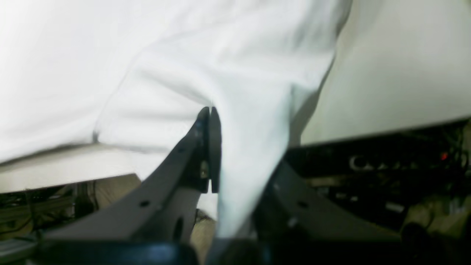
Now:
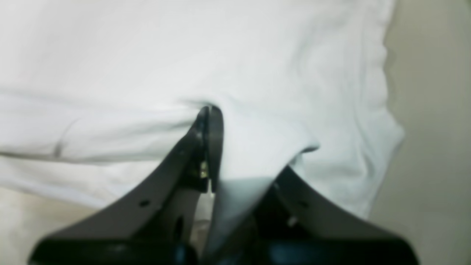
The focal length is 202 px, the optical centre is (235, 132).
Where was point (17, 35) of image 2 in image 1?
out of view
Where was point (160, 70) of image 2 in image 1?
out of view
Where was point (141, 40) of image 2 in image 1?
out of view
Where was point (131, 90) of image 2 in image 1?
out of view
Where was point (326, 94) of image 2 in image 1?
out of view
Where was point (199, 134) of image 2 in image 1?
on the gripper
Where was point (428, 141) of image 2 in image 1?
out of view
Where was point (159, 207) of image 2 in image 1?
on the gripper
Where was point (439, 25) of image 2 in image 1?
out of view
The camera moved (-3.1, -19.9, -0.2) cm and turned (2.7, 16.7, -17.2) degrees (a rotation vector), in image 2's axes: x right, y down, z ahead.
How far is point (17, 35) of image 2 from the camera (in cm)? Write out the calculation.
In image 1: out of view, so can't triangulate
Estimated depth ≈ 15.7 cm
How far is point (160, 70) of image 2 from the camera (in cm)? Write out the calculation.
In image 1: out of view, so can't triangulate
Estimated depth ≈ 16.2 cm
